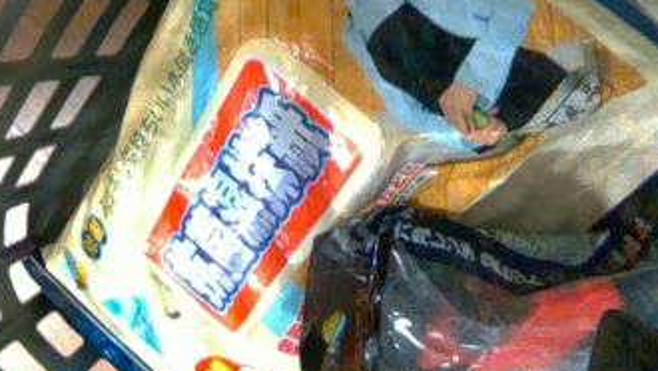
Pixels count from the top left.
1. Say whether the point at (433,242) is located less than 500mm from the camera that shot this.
yes
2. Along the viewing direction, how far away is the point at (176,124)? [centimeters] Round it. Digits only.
20
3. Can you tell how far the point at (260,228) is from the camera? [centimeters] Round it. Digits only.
19
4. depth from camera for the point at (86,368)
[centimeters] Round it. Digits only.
27
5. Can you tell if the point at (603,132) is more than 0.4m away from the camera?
no
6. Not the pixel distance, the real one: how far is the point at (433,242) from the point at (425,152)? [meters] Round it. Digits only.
0.03
